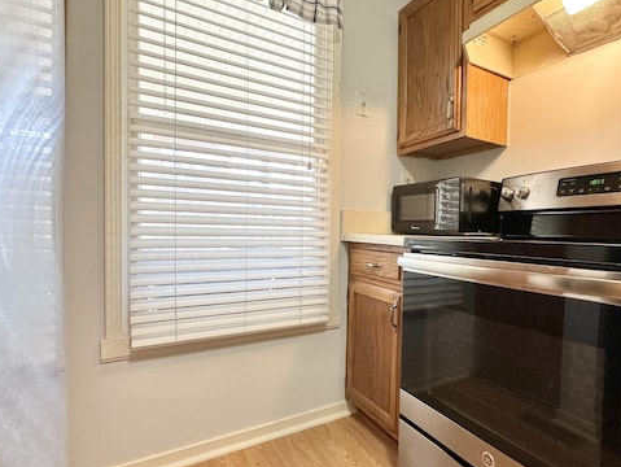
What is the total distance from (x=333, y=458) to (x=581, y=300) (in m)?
1.20

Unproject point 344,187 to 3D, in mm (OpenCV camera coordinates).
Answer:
(185, -236, 1830)

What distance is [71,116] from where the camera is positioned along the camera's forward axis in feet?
4.38

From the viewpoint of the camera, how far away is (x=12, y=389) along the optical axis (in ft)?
1.40

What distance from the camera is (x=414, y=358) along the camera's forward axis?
1217 mm

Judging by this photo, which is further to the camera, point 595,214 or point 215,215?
point 215,215

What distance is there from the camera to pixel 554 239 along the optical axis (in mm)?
1242

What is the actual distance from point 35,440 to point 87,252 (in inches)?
36.6

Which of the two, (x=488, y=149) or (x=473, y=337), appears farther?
(x=488, y=149)

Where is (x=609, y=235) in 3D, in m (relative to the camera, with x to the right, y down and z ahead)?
(1.00, 0.01, 1.08)

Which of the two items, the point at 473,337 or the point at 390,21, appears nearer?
the point at 473,337

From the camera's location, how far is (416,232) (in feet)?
5.79

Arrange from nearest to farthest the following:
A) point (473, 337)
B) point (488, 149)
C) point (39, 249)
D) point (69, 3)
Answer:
1. point (39, 249)
2. point (473, 337)
3. point (69, 3)
4. point (488, 149)

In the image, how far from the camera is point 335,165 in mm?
1782

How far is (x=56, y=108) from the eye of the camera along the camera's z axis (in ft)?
2.90

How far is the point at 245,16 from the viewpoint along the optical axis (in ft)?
5.19

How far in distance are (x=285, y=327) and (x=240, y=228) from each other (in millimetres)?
503

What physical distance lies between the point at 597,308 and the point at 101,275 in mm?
1524

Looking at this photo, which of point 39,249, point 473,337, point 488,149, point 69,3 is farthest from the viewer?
point 488,149

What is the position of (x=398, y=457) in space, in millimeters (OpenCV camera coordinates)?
(347, 868, 1320)

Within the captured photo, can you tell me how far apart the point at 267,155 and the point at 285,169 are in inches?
4.0

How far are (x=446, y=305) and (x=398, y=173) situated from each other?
42.6 inches

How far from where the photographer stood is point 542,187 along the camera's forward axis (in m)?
1.30
